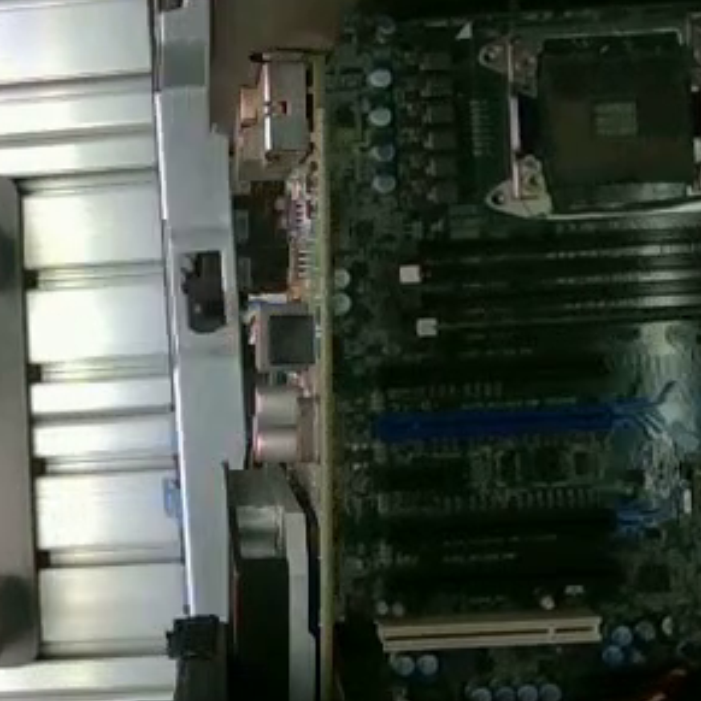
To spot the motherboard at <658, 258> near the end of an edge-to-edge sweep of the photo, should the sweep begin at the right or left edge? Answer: Left.
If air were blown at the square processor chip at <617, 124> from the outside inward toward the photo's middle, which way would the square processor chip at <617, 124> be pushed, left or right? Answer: Left.
